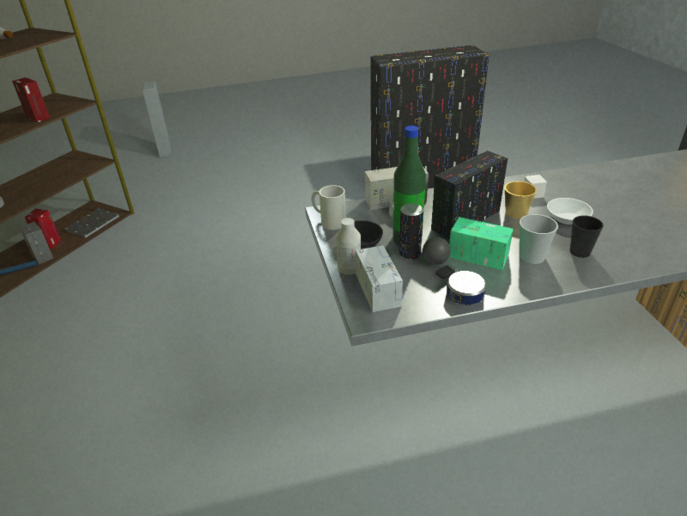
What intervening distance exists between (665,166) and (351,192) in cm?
158.8

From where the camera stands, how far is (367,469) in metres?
1.606

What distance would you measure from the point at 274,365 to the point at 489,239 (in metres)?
1.003

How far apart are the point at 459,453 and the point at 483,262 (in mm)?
668

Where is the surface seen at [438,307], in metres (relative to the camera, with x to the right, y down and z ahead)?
(0.208, 0.108, 1.191)

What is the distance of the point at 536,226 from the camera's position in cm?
131.8

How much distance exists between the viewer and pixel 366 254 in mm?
1232

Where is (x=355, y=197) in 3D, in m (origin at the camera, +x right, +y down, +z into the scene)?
(0.062, -0.323, 2.903)

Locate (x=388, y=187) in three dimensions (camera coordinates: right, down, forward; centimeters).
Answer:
(12.4, -19.3, 150.1)

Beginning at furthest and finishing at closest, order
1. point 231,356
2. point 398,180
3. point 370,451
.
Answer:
point 231,356 > point 370,451 > point 398,180

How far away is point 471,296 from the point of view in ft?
3.847

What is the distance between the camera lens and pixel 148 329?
2.127 m

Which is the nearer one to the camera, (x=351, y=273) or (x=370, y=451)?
(x=351, y=273)

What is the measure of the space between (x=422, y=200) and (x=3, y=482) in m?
1.474

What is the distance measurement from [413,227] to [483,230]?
167mm

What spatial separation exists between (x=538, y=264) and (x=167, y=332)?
143.4 centimetres

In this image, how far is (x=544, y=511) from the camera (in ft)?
4.870

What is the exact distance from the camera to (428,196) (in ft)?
5.187

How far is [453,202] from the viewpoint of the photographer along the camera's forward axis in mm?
1334

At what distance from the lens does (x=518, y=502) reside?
150.7cm

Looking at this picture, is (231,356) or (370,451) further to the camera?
(231,356)

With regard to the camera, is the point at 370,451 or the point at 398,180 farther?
the point at 370,451

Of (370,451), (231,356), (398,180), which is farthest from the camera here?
(231,356)
